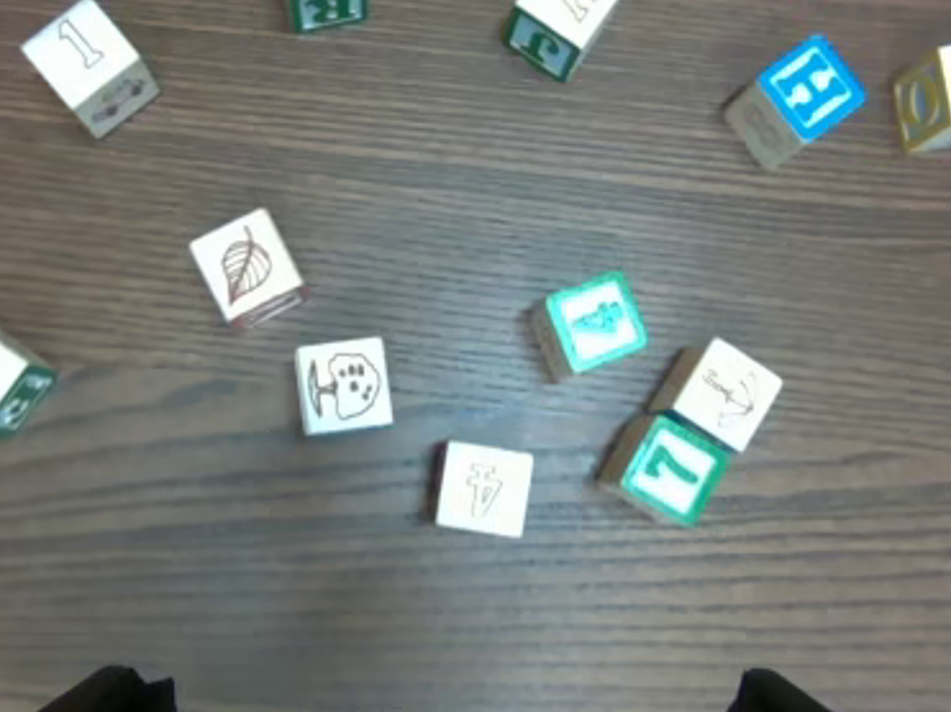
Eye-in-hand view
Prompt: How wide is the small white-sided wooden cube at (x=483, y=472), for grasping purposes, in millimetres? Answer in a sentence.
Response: The span of the small white-sided wooden cube at (x=483, y=472) from edge to edge is 29 mm.

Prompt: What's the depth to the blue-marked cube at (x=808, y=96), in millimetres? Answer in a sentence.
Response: The z-distance from the camera to the blue-marked cube at (x=808, y=96) is 300 mm.

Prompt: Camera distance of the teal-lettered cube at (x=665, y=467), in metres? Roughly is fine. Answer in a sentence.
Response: In this image, the depth of the teal-lettered cube at (x=665, y=467) is roughly 0.29 m.

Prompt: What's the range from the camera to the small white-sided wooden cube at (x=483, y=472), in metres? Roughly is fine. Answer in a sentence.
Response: From the lens, the small white-sided wooden cube at (x=483, y=472) is about 0.29 m away.

